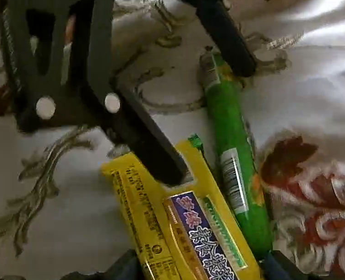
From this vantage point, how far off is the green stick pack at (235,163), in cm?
17.6 cm
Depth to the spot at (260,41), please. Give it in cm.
31.6 cm
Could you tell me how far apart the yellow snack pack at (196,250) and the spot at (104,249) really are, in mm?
63 mm
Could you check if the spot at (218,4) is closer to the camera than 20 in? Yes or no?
yes
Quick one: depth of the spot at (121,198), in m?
0.151 m
